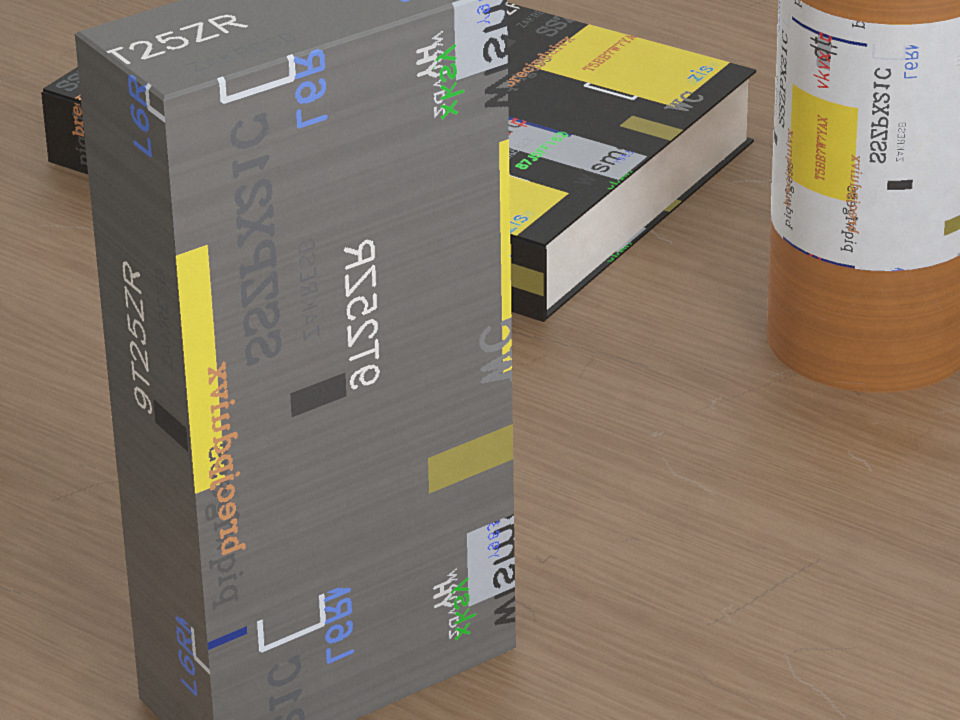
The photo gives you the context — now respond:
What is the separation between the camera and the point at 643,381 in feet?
2.910

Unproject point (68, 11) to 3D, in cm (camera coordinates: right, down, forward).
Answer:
(-14.4, -12.2, 109.2)

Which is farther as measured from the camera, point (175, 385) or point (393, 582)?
point (393, 582)

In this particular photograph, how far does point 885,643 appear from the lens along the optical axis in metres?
0.784

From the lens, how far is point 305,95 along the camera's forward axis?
66.6 centimetres

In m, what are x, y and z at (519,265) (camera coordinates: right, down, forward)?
(0.011, -0.027, 0.909)

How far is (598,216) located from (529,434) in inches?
3.65

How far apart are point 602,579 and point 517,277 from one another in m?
0.133

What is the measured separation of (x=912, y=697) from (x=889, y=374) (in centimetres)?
13.6

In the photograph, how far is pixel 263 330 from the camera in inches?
27.10

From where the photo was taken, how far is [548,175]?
93.5 cm

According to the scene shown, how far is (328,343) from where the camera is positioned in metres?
0.701

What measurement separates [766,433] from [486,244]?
173 millimetres

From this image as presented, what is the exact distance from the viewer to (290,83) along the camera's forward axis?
2.172 ft

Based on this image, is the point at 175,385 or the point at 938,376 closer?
the point at 175,385

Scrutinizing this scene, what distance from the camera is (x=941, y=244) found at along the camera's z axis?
0.858m

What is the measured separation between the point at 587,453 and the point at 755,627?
8.8 centimetres

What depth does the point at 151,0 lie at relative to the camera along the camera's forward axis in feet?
3.604

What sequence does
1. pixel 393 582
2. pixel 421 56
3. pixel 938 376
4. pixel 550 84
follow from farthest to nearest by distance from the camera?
pixel 550 84 > pixel 938 376 > pixel 393 582 > pixel 421 56

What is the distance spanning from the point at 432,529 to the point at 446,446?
0.074 ft

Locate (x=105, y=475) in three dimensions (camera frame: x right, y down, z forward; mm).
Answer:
(-102, 31, 852)

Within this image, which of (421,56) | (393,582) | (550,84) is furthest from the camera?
(550,84)

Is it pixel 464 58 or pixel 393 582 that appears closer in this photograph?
pixel 464 58
